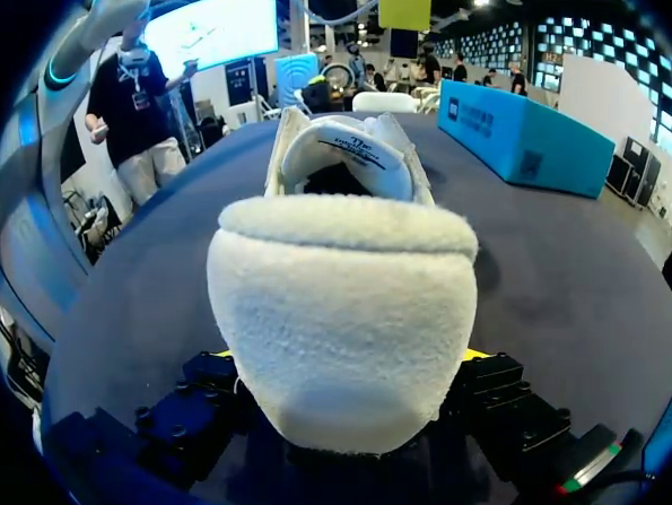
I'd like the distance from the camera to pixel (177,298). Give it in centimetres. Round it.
It's roughly 17 centimetres from the lens.

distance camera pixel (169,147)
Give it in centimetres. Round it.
96 centimetres.

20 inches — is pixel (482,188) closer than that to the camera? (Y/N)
Y.

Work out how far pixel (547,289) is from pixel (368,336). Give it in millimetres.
Approximately 201 millimetres.

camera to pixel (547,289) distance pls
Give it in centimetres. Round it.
The depth is 14 centimetres.

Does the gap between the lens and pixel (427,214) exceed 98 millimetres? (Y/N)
N.

